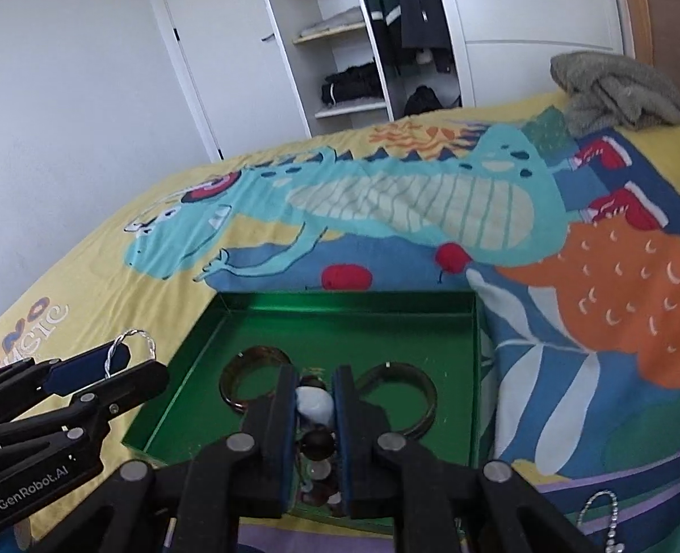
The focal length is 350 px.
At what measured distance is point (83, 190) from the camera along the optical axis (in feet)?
5.040

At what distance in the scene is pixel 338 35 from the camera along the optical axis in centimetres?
159.1

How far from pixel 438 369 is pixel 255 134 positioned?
231.9cm

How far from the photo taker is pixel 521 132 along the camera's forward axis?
2.262 feet

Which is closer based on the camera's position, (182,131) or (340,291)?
(340,291)

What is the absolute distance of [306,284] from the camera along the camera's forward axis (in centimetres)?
42.7

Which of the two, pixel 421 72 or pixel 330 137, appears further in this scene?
pixel 421 72

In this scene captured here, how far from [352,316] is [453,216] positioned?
216mm

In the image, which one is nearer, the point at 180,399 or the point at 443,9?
the point at 180,399

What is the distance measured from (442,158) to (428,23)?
0.862 meters

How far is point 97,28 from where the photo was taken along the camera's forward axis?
53.88 inches

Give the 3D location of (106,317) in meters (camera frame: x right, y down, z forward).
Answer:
(-0.390, 0.069, 0.487)

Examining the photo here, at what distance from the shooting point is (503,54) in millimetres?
1025

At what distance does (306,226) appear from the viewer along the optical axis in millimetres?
548

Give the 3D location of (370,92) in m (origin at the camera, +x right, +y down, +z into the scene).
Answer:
(0.152, -0.840, 1.436)

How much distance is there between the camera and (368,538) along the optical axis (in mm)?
193

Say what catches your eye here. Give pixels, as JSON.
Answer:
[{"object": "sparkly silver chain", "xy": [605, 519]}]

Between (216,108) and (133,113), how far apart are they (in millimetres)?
614
